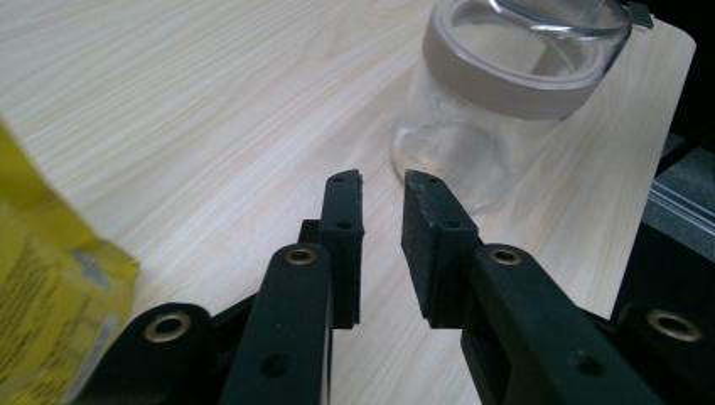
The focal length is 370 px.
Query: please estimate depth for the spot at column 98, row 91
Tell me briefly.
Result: The distance between the lens and the spot at column 98, row 91 is 240 millimeters.
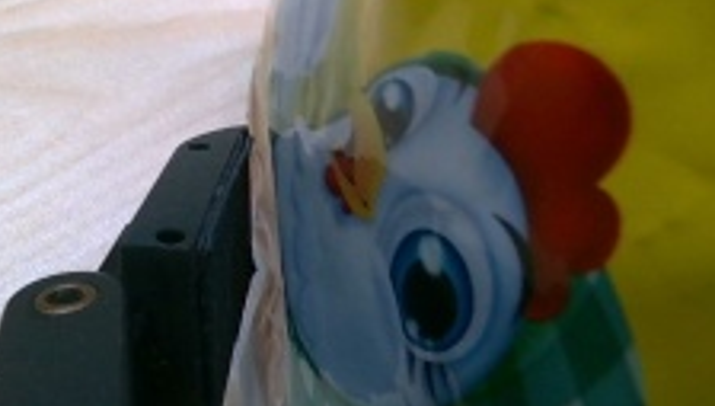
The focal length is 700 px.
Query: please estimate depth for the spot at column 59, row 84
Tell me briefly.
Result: The distance between the lens and the spot at column 59, row 84 is 153 millimeters.
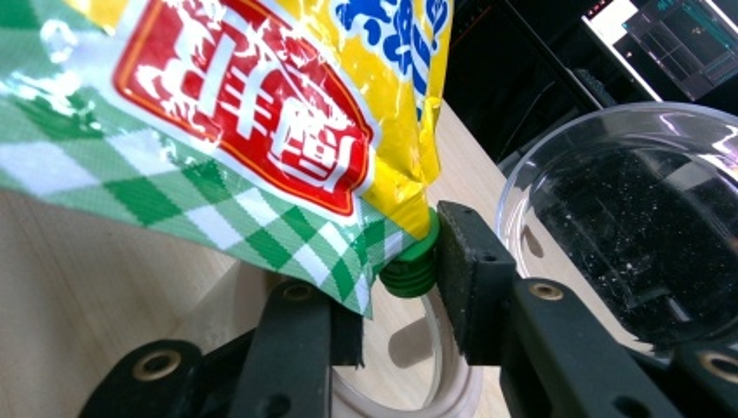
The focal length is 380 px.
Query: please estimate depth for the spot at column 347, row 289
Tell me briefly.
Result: The distance between the lens and the spot at column 347, row 289 is 70 millimeters.
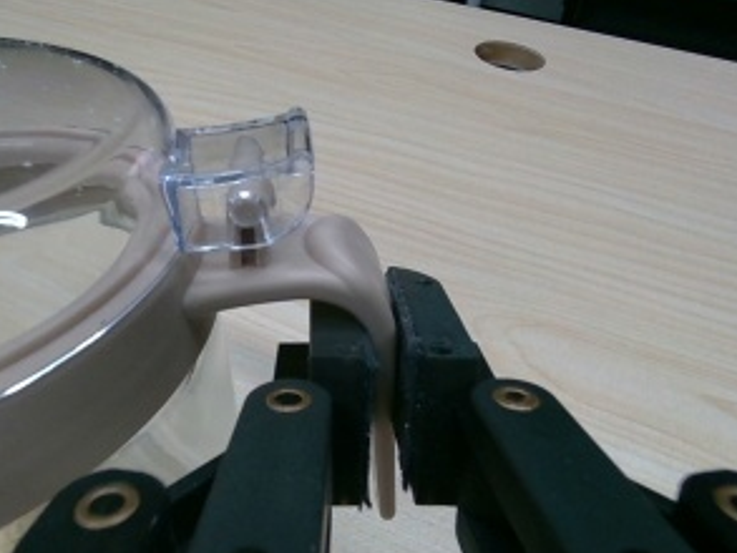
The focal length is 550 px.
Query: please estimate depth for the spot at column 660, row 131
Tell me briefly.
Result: The distance between the lens and the spot at column 660, row 131 is 343 millimeters.
